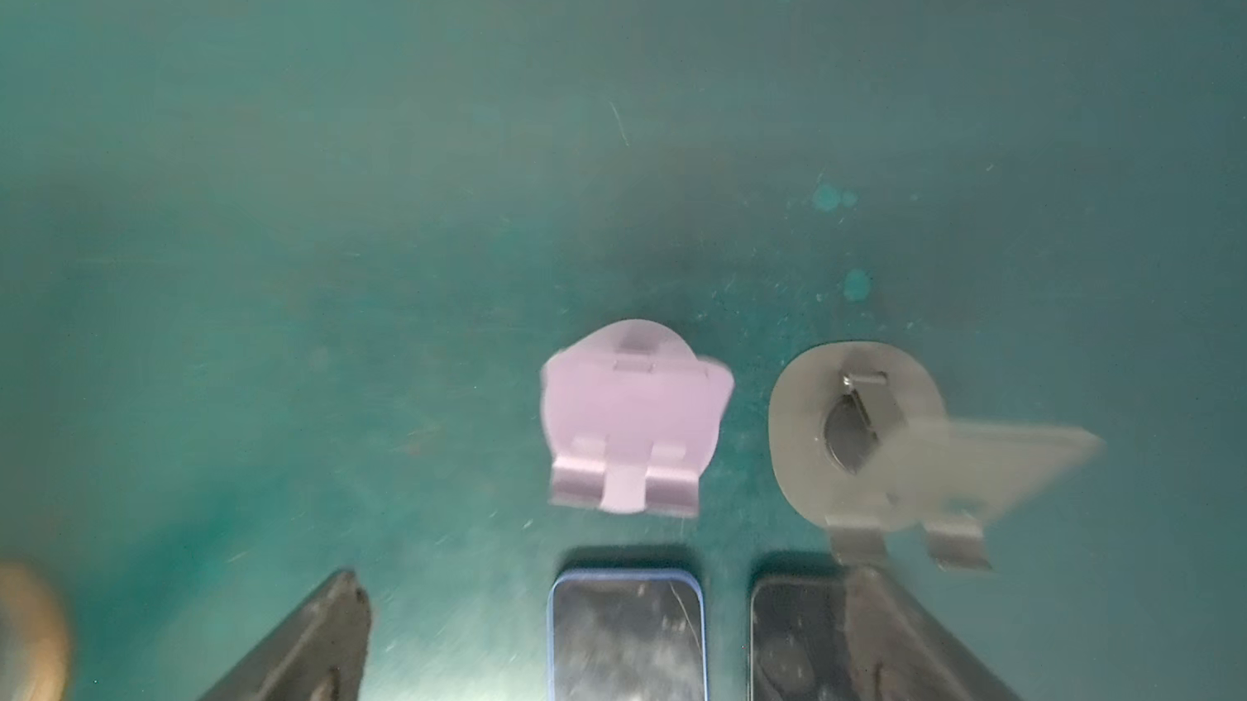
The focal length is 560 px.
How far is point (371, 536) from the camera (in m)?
0.286
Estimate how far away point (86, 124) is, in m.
0.335
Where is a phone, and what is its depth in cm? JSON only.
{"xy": [625, 618], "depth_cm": 26.9}
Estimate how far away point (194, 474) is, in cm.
29.9
